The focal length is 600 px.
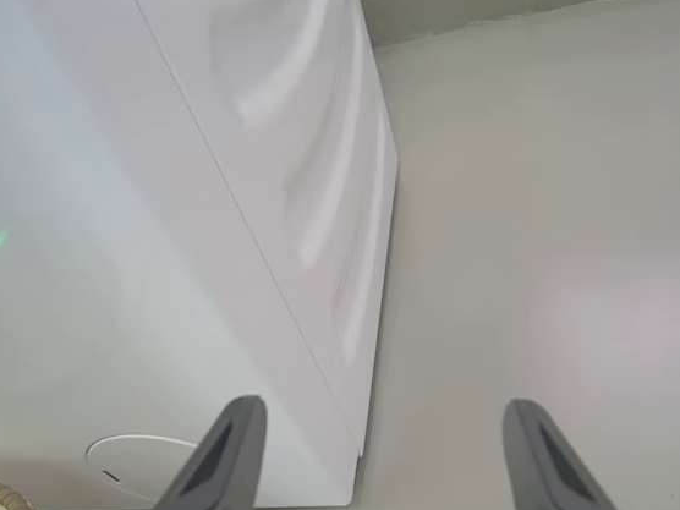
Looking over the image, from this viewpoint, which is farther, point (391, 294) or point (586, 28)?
point (586, 28)

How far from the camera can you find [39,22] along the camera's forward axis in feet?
0.58

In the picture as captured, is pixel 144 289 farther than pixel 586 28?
No

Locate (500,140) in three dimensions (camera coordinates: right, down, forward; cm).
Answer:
(17.4, -12.2, 65.2)

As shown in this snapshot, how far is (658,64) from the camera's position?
0.67 m

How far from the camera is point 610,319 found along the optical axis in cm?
43.8

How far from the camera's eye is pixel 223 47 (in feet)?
0.91

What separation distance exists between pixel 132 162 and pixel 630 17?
758 mm

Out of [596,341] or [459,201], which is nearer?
[596,341]

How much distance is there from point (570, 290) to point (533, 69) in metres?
0.37

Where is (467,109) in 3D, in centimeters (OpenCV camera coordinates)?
(15.2, -17.0, 71.8)

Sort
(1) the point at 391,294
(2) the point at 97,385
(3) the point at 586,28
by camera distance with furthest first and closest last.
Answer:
(3) the point at 586,28 > (1) the point at 391,294 > (2) the point at 97,385

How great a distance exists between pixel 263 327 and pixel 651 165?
0.44 m

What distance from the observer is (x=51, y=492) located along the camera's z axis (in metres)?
0.40

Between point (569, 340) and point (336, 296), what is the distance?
0.18 metres

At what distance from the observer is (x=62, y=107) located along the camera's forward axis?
19.2 cm

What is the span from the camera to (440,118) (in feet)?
2.37

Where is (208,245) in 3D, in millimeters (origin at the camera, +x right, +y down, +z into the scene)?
(-52, -3, 245)

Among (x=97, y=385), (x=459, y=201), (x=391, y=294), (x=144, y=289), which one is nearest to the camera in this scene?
(x=144, y=289)

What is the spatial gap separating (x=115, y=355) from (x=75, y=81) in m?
0.14

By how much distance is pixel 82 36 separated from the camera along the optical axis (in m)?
0.19

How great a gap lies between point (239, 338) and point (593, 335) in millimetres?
289

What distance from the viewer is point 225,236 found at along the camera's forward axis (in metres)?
0.26
